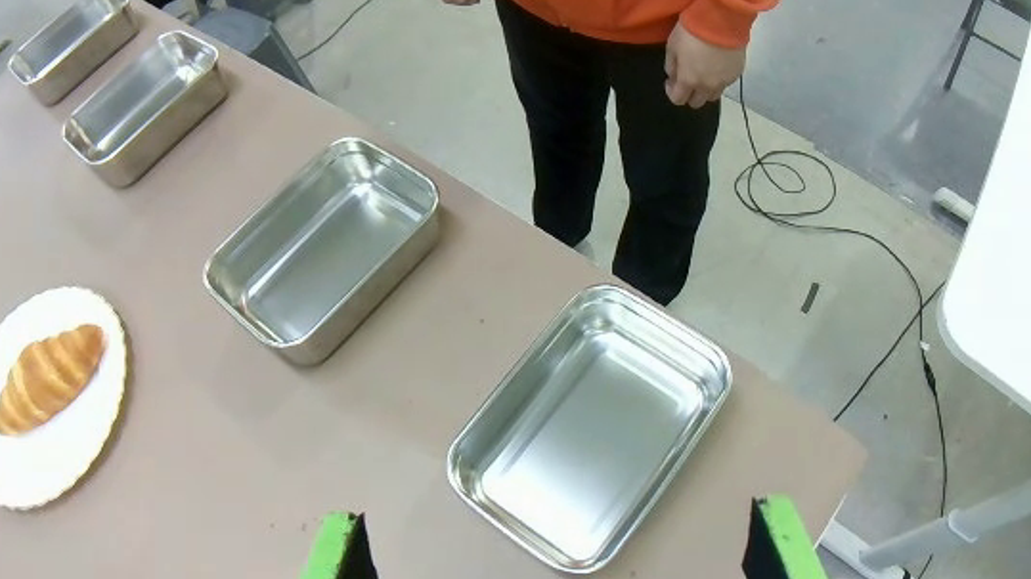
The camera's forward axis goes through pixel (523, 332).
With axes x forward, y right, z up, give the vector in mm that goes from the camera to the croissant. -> [513, -417, -34]
